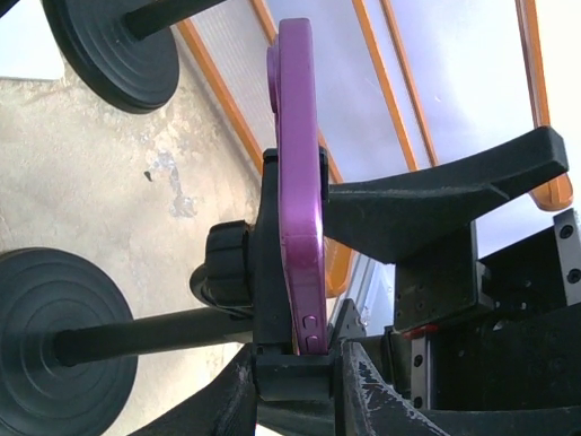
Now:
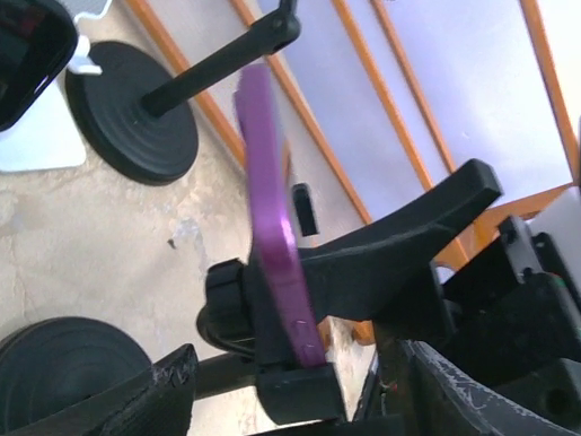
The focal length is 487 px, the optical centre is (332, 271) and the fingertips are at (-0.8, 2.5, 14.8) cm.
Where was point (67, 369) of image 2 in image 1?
[41, 303]
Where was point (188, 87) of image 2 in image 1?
[172, 11]
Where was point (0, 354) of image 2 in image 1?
out of view
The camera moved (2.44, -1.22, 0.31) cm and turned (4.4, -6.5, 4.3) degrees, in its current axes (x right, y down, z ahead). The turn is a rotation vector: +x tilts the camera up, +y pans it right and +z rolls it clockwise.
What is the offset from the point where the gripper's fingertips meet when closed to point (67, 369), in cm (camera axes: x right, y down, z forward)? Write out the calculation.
Same point in image 1: (41, 303)
Lens distortion: small
With the camera's turn undone = (41, 303) rotated by (-4.4, 6.5, -4.3) degrees = (114, 357)
Disparity in x = 114 - 67 = 47 px
Pixels from centre = 114 - 332 = -218 px
Depth = (focal length * move right - pixels from centre * move ahead) / disparity = (487 * 2.44 - (-218) * 0.31) / 47 = (1188.28 - (-67.58)) / 47 = 1255.86 / 47 = 26.7 cm
Right of the camera ~ -14.6 cm
Down from the camera ~ 5.5 cm
Offset = (right, down, depth) - fingertips = (-14.6, 5.5, 26.7) - (-0.8, 2.5, 14.8) = (-13.8, 3.0, 11.9) cm
Is that point where the fingertips would close? no
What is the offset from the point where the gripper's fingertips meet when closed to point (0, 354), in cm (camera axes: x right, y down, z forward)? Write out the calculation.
Same point in image 1: out of view, so can't triangulate
Estimated depth ~ 23.7 cm
Right of the camera ~ -16.4 cm
Down from the camera ~ 4.1 cm
Offset = (right, down, depth) - fingertips = (-16.4, 4.1, 23.7) - (-0.8, 2.5, 14.8) = (-15.6, 1.6, 8.9) cm
Is that point where the fingertips would close? no
